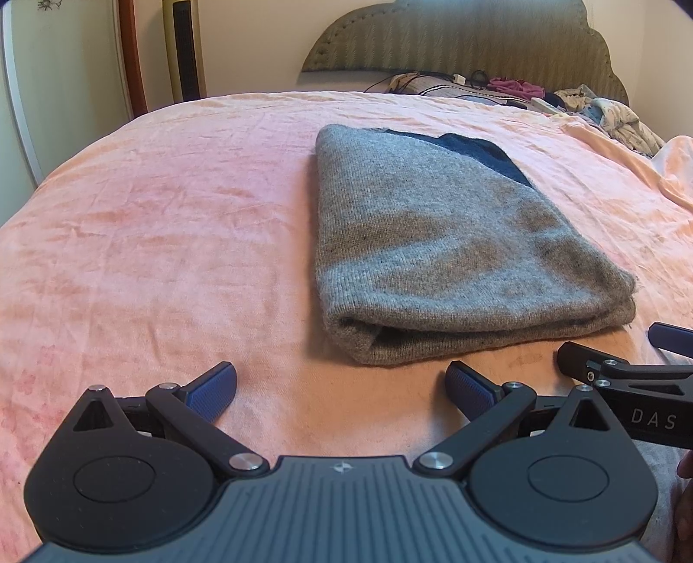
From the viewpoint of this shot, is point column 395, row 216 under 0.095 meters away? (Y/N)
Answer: N.
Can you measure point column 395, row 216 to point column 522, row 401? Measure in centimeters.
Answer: Around 12.4 centimeters.
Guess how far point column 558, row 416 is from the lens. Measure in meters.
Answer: Looks like 0.068 meters.
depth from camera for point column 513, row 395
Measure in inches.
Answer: 3.3 inches or so.
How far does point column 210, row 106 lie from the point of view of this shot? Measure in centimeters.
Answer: About 54.5 centimeters from the camera.
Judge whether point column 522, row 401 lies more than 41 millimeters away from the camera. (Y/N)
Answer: Y.
